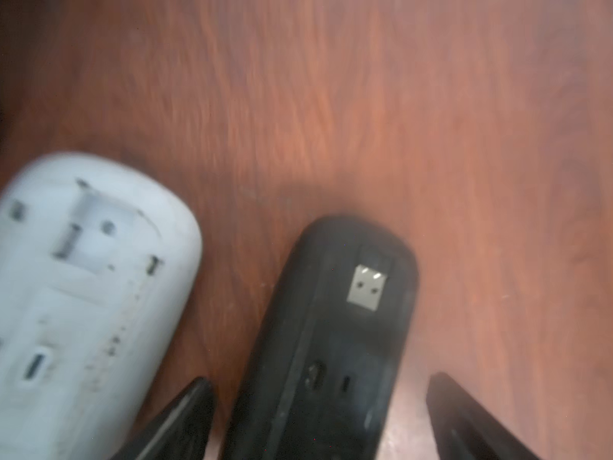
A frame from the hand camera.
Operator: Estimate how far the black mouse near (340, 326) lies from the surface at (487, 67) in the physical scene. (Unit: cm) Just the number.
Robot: 15.9
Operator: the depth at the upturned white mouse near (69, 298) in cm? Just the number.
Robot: 7.7
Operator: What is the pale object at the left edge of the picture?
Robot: It is a white computer mouse lying upside down.
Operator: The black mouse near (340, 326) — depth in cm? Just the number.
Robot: 8.8
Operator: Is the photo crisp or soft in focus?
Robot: The photo is soft and somewhat blurry.
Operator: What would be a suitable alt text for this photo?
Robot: Two upturned computer mice, one white and one black, lie on a reddish-brown wooden surface in front of a gripper.
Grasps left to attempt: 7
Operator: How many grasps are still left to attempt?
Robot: There are 7 grasps left to attempt.
